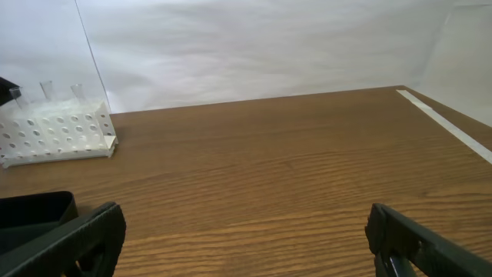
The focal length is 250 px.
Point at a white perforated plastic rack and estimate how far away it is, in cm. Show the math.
Position in the image: (60, 130)
Opposite edges: (53, 101), (59, 159)
Apparent span = sqrt((59 - 53)**2 + (159 - 101)**2) = 58 px
Physical span ~ 10.1 cm
Depth = focal length * physical span / apparent span = 250 * 10.1 / 58 = 43.5 cm
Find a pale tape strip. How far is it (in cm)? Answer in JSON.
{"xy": [473, 145], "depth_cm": 44.1}
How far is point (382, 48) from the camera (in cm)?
62.6
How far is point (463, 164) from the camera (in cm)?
39.6
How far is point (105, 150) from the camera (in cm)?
44.2
